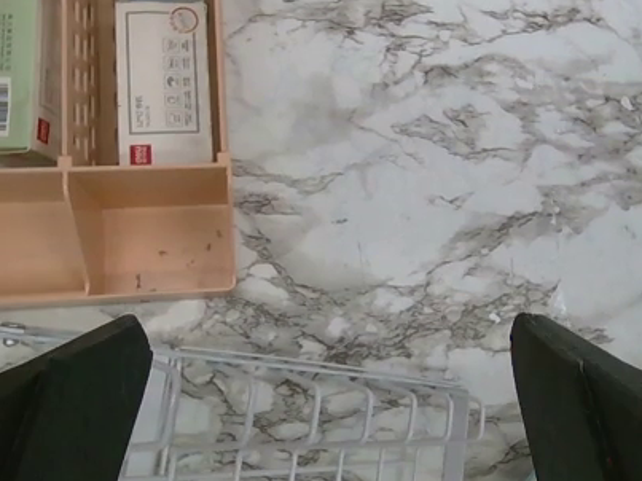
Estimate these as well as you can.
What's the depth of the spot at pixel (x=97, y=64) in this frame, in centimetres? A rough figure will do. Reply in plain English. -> The spot at pixel (x=97, y=64) is at a depth of 41 cm.
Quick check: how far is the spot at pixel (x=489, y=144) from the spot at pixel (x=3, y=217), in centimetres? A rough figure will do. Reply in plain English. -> The actual distance between the spot at pixel (x=489, y=144) and the spot at pixel (x=3, y=217) is close to 32 cm.
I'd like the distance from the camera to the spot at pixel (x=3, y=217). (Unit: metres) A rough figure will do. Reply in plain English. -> From the lens, the spot at pixel (x=3, y=217) is about 0.37 m away.
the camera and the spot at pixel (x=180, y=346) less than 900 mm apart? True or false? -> true
